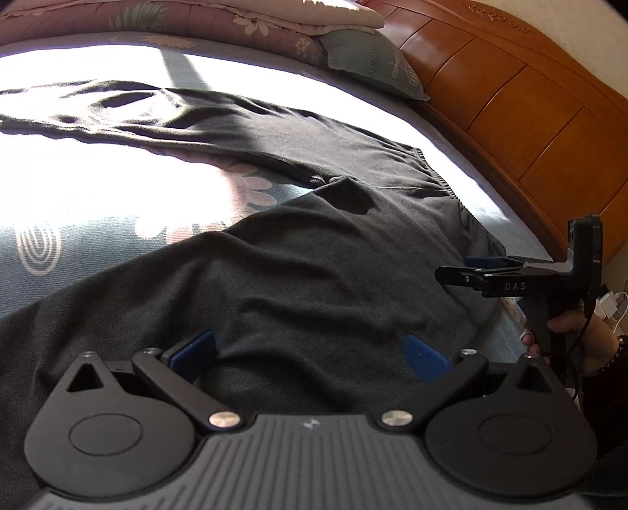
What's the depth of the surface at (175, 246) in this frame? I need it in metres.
0.164 metres
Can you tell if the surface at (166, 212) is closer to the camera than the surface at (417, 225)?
yes
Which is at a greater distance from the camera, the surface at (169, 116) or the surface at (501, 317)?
the surface at (501, 317)
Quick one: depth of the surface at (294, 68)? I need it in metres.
0.653 metres
